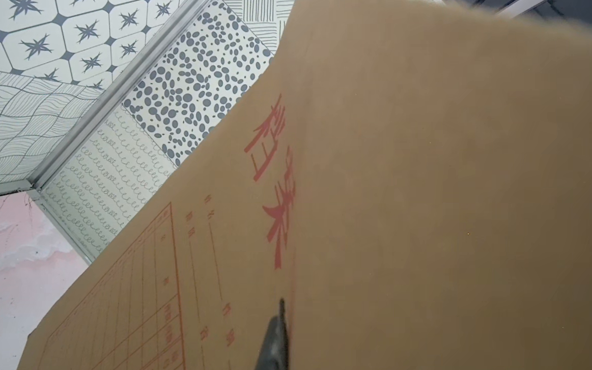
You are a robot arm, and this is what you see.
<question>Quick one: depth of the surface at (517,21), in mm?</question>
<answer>approx. 62 mm</answer>
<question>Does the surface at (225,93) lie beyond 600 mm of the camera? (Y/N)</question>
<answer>Y</answer>
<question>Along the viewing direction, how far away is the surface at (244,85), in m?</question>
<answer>approx. 0.775 m</answer>
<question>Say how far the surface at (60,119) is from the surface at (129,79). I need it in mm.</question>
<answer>approx. 163 mm</answer>
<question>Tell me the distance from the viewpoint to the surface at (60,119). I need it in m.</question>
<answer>approx. 0.725 m</answer>
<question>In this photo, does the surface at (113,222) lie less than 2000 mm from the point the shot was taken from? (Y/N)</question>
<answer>Y</answer>
